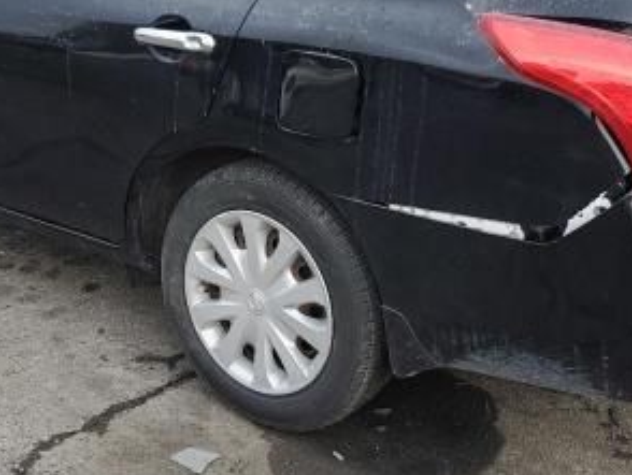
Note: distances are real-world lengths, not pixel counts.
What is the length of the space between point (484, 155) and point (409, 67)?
244 millimetres

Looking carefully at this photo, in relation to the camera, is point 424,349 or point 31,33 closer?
point 424,349

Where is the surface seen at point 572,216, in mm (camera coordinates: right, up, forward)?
(500, 42, 2186)

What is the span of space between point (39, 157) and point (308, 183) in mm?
975

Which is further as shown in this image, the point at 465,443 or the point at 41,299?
the point at 41,299

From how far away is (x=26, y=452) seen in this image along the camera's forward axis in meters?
2.77

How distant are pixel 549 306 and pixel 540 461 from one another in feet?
2.19

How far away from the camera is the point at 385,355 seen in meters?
2.66

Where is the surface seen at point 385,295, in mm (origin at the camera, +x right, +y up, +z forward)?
(156, -129, 2519)

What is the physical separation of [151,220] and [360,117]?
85 centimetres

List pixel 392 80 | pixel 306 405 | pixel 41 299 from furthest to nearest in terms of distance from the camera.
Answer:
pixel 41 299
pixel 306 405
pixel 392 80

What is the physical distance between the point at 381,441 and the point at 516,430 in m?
0.36

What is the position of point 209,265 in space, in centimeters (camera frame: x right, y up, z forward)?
(-27, -7, 286)

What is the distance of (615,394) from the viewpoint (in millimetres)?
2328

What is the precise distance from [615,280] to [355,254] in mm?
608

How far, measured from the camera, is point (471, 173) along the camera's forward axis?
227cm

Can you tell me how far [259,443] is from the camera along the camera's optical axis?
285 centimetres

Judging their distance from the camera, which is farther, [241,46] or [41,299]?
[41,299]

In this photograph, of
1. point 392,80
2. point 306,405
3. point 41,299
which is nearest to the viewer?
point 392,80

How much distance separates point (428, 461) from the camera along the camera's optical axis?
278cm

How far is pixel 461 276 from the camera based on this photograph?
7.77 feet

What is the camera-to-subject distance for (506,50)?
219 cm

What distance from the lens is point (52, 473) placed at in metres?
2.69
